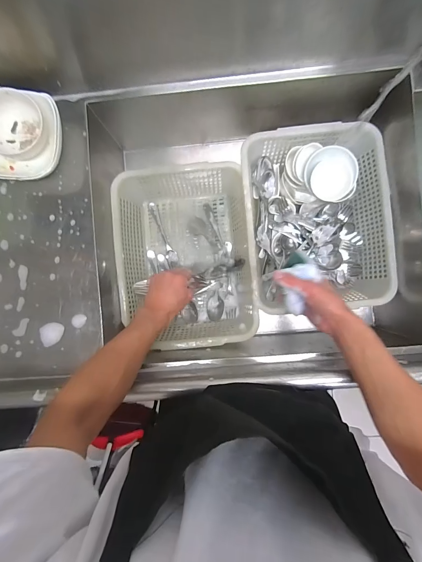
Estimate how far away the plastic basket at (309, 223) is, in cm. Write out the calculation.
Opposite edges: (282, 128), (282, 314)
Physical span ~ 42.7 cm
Apparent span = 314 - 128 = 186 px
Focal length ~ 290 px
Distance from the camera = focal length * physical span / apparent span = 290 * 42.7 / 186 = 66.6 cm
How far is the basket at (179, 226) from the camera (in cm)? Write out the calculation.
Opposite edges: (184, 165), (184, 350)
Physical span ~ 43.3 cm
Apparent span = 350 - 165 = 185 px
Distance from the camera = focal length * physical span / apparent span = 290 * 43.3 / 185 = 67.9 cm
